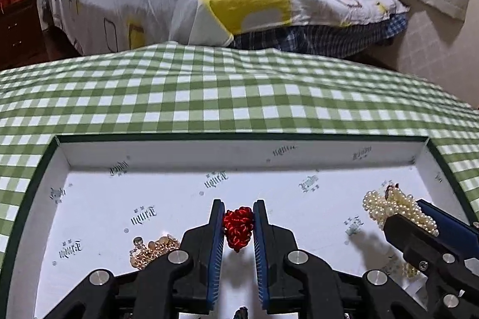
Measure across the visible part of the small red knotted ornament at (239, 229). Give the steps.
True size ≈ 1.9 cm
Edge pixels: (236, 209), (243, 248)
Apparent size = √((243 - 236)² + (248 - 209)²) = 40 px
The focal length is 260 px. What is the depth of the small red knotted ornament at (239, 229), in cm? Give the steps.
Distance from the camera = focal length × true size / apparent size = 260 × 1.9 / 40 = 12.3 cm
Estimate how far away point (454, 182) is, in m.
0.16
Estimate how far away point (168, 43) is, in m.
0.37
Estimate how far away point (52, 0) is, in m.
1.12
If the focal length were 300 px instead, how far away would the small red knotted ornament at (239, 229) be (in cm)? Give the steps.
Distance from the camera = focal length × true size / apparent size = 300 × 1.9 / 40 = 14.2 cm
